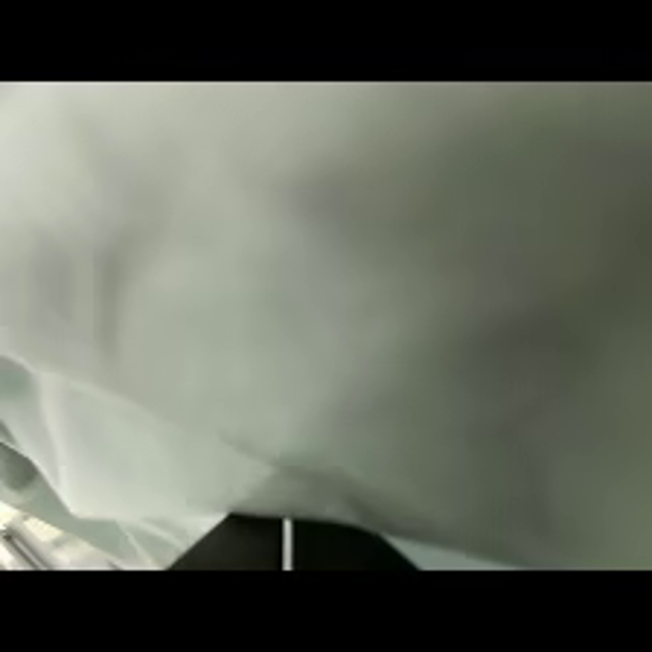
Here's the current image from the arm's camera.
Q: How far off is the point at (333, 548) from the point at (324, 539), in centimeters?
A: Roughly 0.5 cm in a straight line.
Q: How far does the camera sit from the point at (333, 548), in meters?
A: Estimated at 0.140 m.
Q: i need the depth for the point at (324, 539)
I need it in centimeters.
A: The point at (324, 539) sits about 14.6 cm away.
